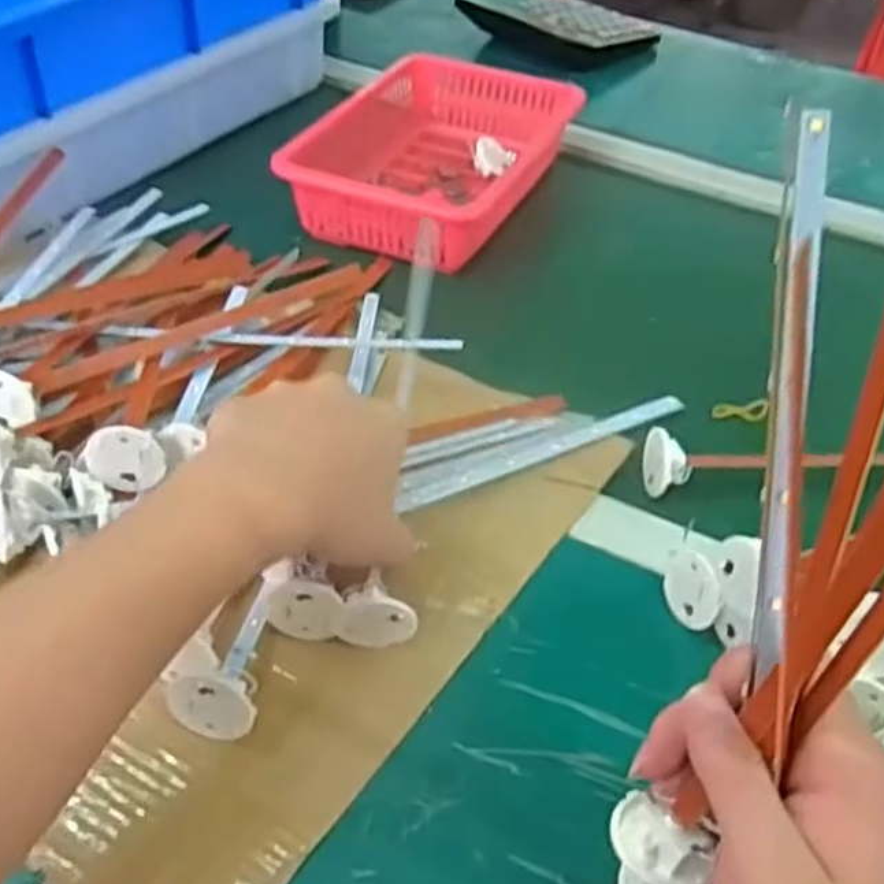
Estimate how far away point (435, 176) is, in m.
0.754
